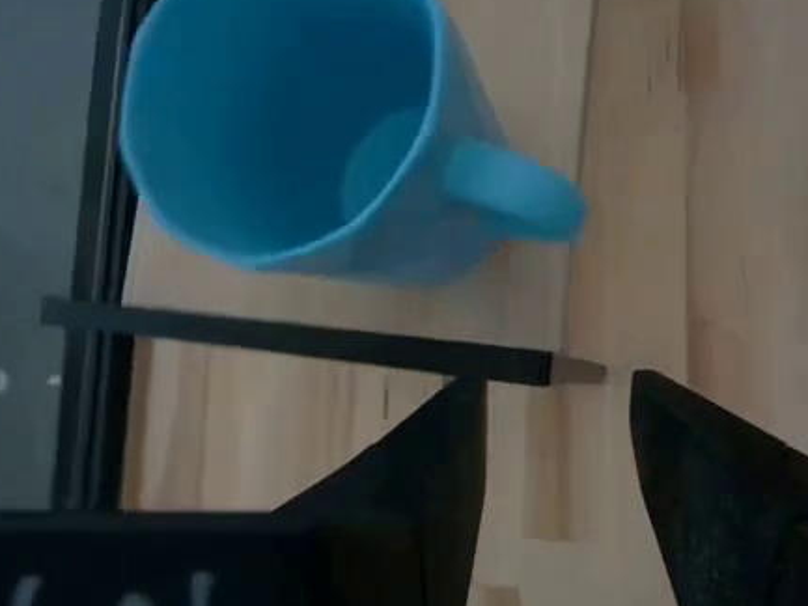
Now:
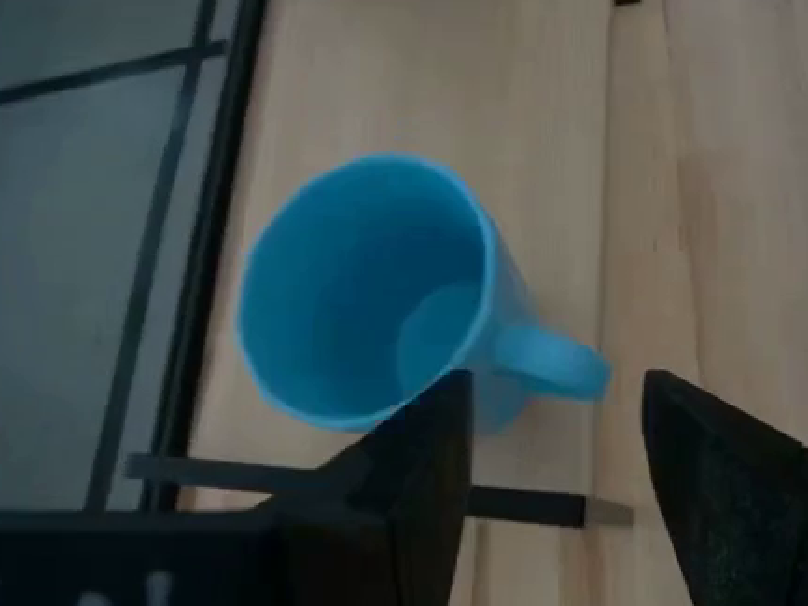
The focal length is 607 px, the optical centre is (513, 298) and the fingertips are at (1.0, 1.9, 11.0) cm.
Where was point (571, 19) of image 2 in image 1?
out of view
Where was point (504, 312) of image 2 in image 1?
[458, 126]
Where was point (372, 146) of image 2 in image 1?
out of view
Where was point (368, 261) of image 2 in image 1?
[299, 67]
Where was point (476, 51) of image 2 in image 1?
out of view
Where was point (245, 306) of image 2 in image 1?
[130, 113]
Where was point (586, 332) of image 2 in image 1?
[563, 161]
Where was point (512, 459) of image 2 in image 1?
[474, 310]
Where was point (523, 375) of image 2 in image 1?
[483, 210]
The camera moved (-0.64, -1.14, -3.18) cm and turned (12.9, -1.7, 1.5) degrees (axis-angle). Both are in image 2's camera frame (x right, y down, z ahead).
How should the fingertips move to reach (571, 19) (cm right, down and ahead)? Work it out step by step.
Same point in image 1: out of view, so can't triangulate
Estimated depth ≈ 30.7 cm
Right of the camera = (x - centre x) × depth / focal length = (571 - 513) × 30.7 / 607 = 2.9 cm
Down from the camera = (y - centre y) × depth / focal length = (19 - 298) × 30.7 / 607 = -14.1 cm
From the fingertips = (right, down, depth) - fingertips = (2.9, -14.1, 30.7) - (1.0, 1.9, 11.0) = (1.9, -16.0, 19.7) cm
Between the fingers? no
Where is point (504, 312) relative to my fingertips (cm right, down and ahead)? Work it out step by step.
Same point in image 1: (458, 126)
Lens distortion: small
Corrected for the turn = (458, 126) rotated by (-12.9, 1.7, -1.5) degrees = (475, 268)
Disparity in y = 268 - 312 = -44 px
Pixels from centre = 268 - 298 = -30 px
Depth = (focal length × move down - pixels from centre × move ahead) / disparity = (607 × (-1.14) - (-30) × (-3.18)) / (-44) = (-691.98 - 95.4) / (-44) = -787.38 / (-44) = 17.9 cm
Right of the camera = (x - centre x) × depth / focal length = (504 - 513) × 17.9 / 607 = -0.3 cm
Down from the camera = (y - centre y) × depth / focal length = (312 - 298) × 17.9 / 607 = 0.4 cm
From the fingertips = (right, down, depth) - fingertips = (-0.3, 0.4, 17.9) - (1.0, 1.9, 11.0) = (-1.3, -1.5, 6.9) cm
Between the fingers? no
